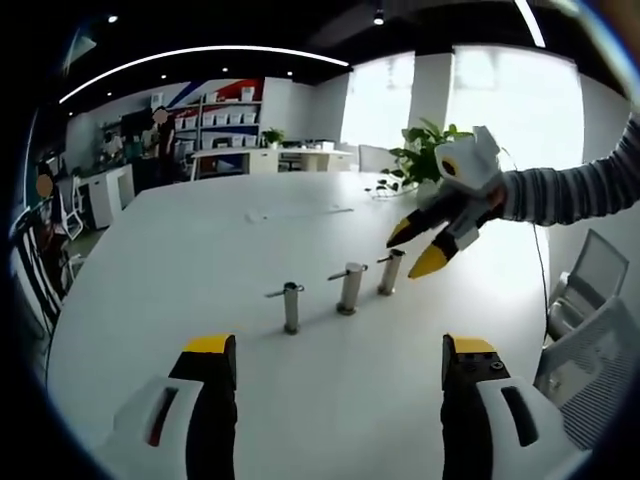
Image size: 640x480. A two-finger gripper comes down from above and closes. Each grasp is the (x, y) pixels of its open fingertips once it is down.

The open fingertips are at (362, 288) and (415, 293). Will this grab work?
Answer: No

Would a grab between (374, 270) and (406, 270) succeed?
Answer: Yes

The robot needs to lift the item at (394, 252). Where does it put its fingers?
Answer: [[381, 260], [401, 283]]

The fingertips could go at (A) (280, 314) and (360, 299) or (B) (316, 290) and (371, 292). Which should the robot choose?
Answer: B

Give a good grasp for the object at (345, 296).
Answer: [[336, 283], [364, 293]]

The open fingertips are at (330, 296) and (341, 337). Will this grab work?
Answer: No

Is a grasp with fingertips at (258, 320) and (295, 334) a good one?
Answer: No

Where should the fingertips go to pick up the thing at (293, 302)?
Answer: [[272, 300], [303, 320]]

